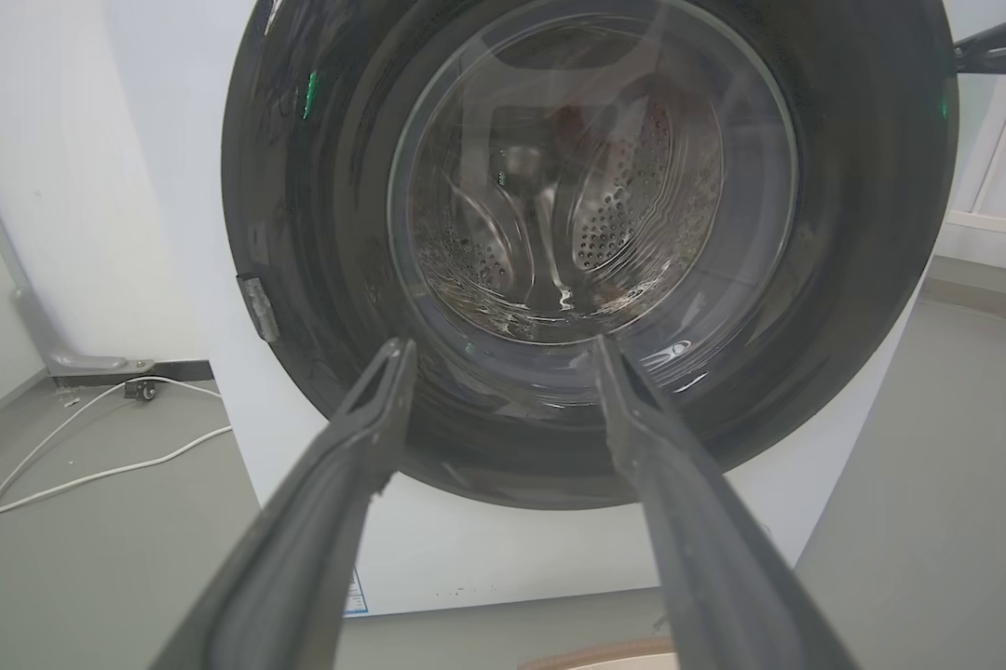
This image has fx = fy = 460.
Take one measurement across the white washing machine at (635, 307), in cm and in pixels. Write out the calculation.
Real size ≈ 54.7 cm
Edges: (195, 307), (909, 307)
Size in pixels = 909 - 195 = 714 px
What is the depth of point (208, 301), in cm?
33.6
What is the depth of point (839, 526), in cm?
67.0
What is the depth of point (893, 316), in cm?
35.0
